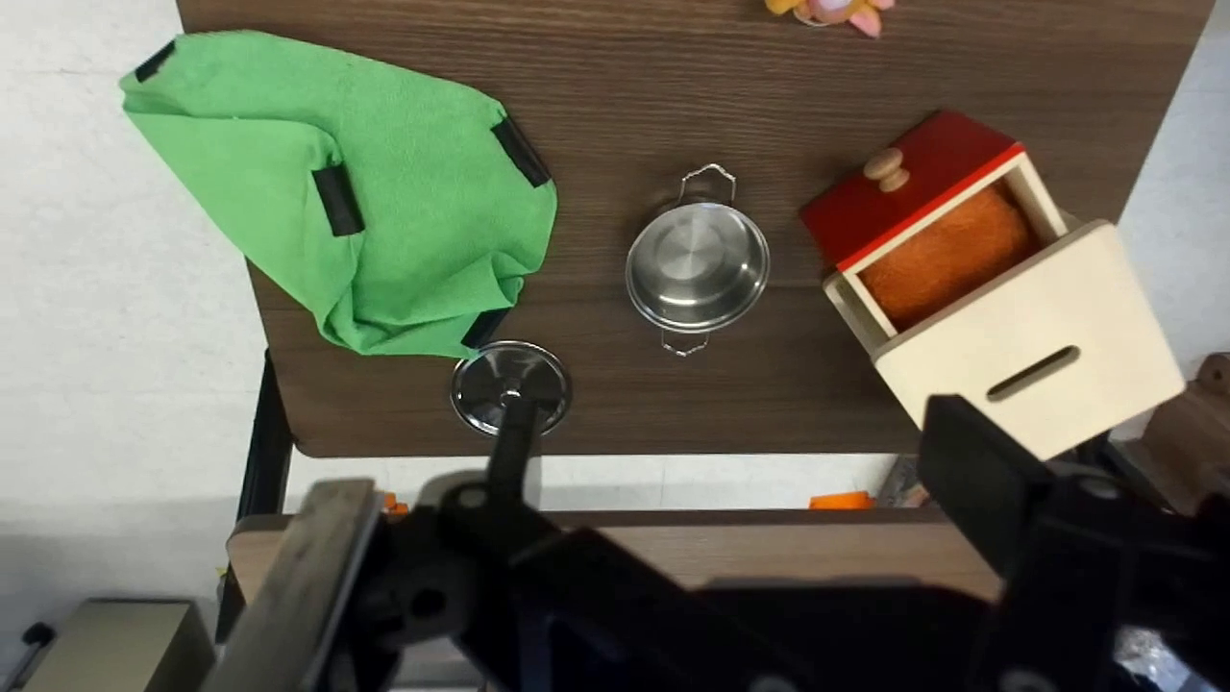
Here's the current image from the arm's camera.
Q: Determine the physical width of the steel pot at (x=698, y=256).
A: I'd say 9.7 centimetres.
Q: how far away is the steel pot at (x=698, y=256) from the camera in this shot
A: I'd say 49.1 centimetres.
